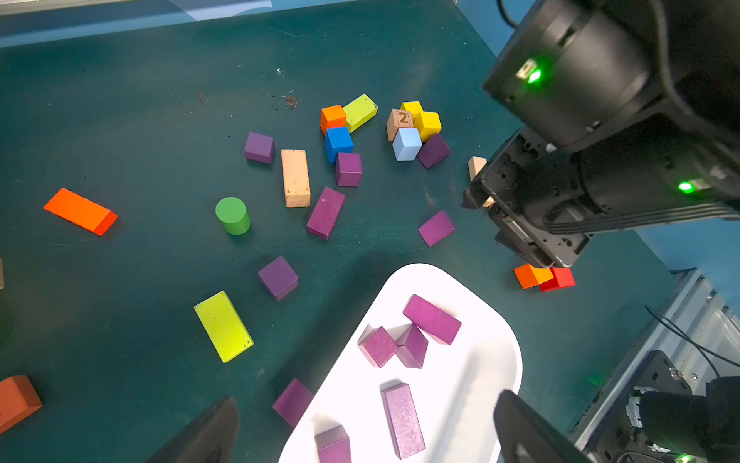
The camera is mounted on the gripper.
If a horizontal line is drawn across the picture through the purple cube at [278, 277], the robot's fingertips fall below it.
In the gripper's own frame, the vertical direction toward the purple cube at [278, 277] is down.
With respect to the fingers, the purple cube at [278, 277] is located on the left.
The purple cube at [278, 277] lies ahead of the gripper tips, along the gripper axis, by 16.1cm.
